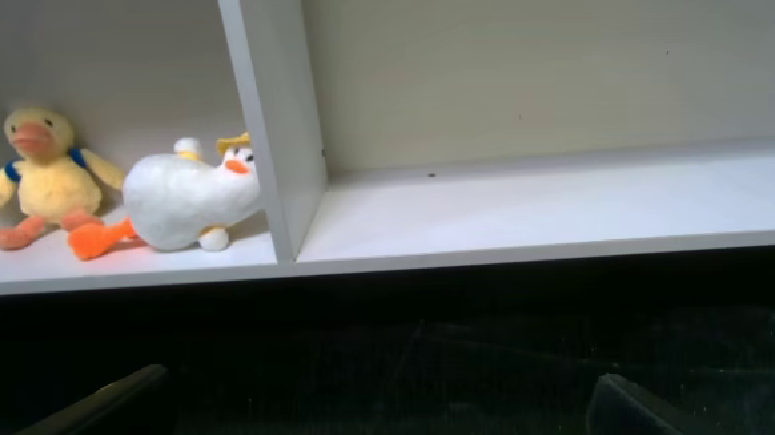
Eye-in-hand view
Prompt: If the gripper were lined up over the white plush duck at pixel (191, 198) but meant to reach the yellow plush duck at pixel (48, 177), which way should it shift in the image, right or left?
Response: left

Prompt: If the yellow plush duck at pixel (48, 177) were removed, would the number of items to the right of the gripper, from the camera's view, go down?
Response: no

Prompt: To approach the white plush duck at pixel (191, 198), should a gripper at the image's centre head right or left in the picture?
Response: left

